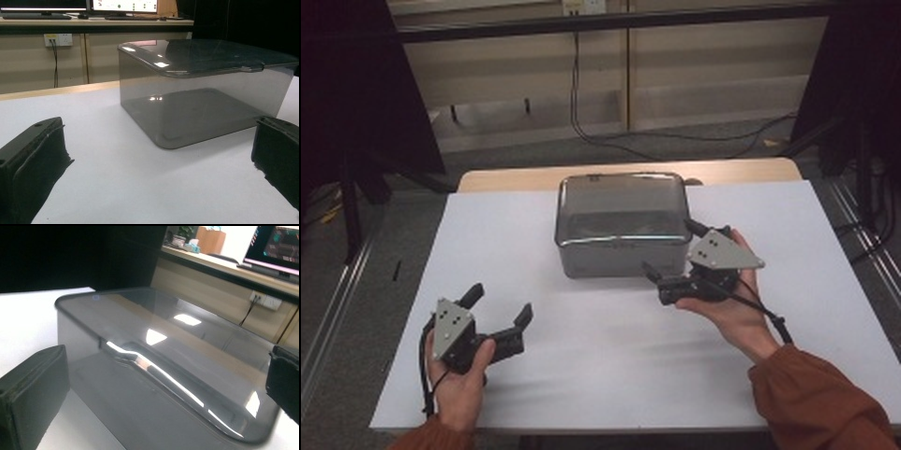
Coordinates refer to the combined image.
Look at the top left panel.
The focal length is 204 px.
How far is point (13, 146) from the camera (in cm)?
6.7
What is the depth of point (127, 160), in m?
0.234
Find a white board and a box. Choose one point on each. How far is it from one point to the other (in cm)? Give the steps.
White board: at (94, 154), depth ~ 24.2 cm
Box: at (201, 88), depth ~ 22.5 cm
Offset in the image plane ~ 14.4 cm
Depth offset = 24.2 - 22.5 = 1.7 cm
Straight-line distance = sqrt(offset in the image plane**2 + depth offset**2) = sqrt(14.4**2 + 1.7**2) = 14.5 cm
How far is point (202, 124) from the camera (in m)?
0.254
